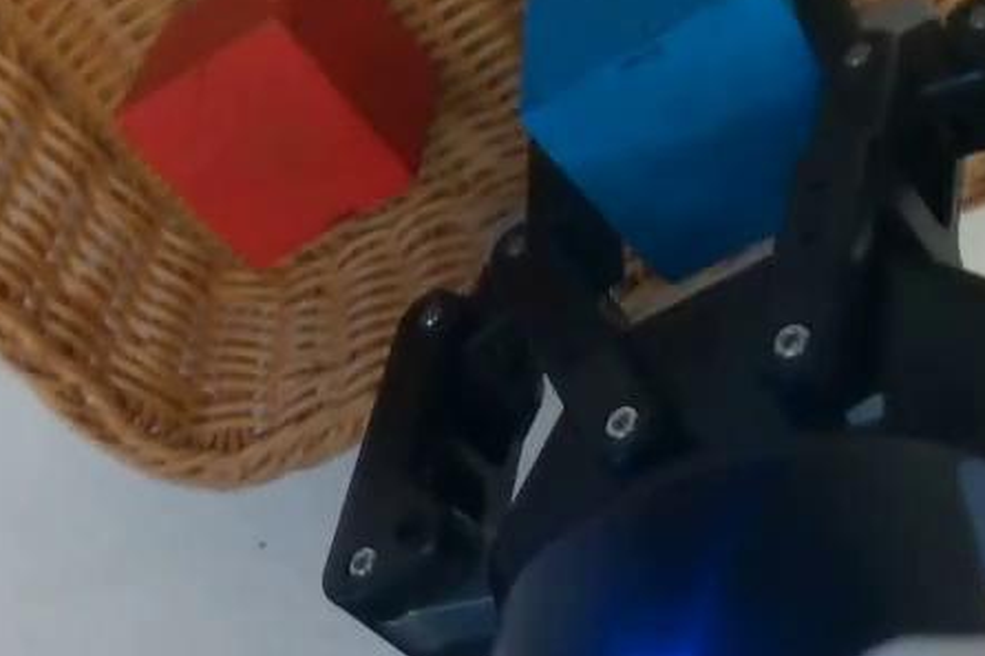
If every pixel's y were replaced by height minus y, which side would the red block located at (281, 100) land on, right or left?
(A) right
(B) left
(B) left
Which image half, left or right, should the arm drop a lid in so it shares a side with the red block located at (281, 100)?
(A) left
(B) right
(A) left
